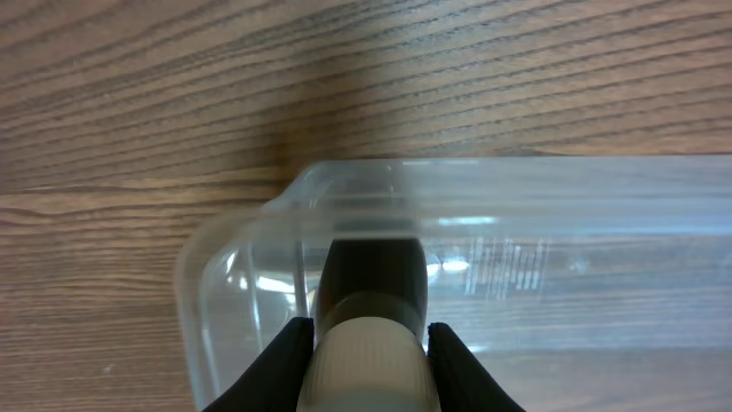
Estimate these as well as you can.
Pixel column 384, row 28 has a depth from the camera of 6.3 inches.
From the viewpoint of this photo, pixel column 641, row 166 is 7.1 inches away.
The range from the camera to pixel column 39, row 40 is 6.4 inches.
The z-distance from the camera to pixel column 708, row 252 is 7.7 inches.
